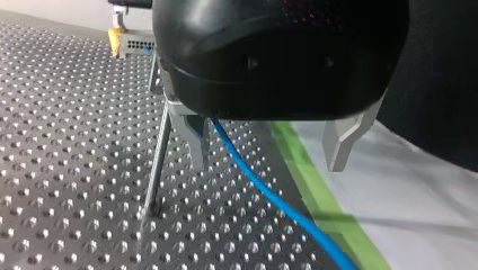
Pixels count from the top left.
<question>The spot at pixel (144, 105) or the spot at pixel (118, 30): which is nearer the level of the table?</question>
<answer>It's the spot at pixel (144, 105).</answer>
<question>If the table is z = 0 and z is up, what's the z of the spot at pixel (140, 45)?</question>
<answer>It's 8.4 centimetres up.</answer>
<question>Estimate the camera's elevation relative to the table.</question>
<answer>The camera is at 19.6 centimetres.</answer>
